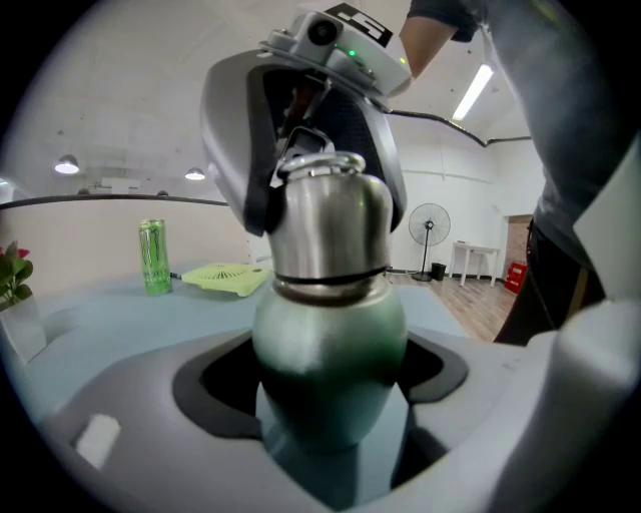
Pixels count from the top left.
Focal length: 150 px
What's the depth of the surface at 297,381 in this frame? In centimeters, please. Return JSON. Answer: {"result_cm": 6.5}
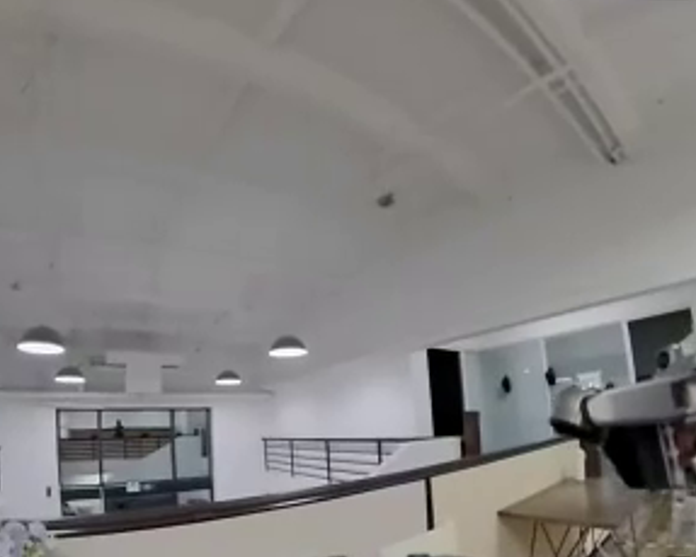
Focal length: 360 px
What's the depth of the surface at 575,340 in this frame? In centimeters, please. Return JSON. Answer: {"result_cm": 423.6}
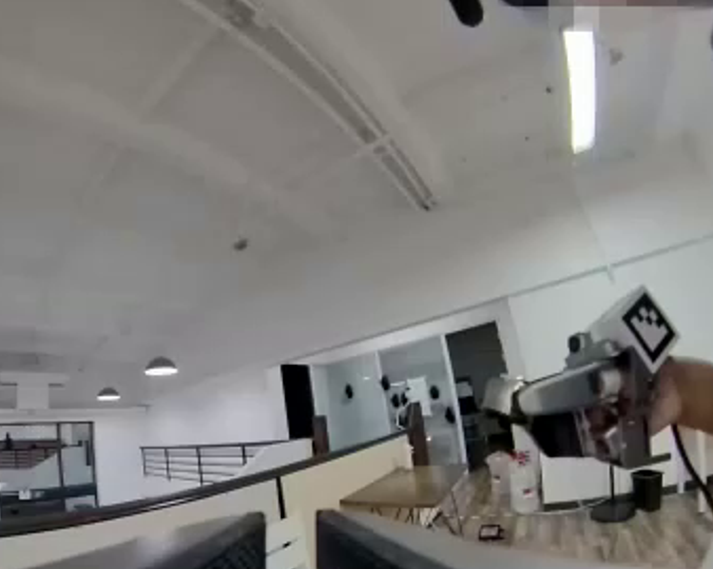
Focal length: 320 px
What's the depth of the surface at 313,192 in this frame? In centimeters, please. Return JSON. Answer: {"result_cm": 352.9}
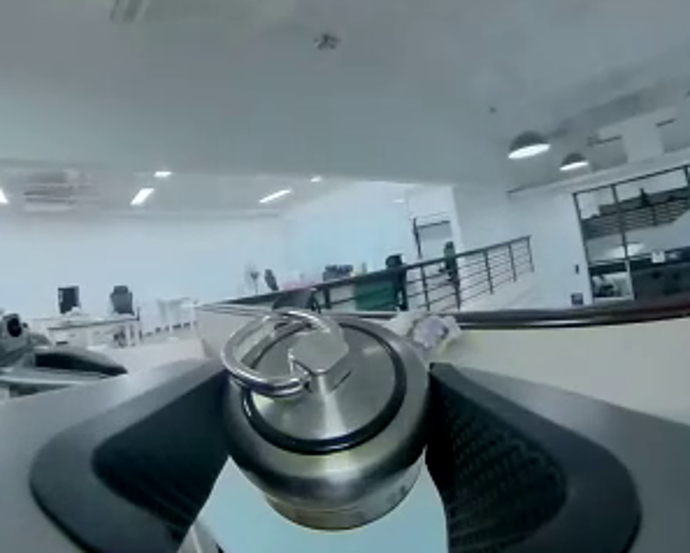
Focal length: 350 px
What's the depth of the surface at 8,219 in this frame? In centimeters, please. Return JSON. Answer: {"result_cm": 409.6}
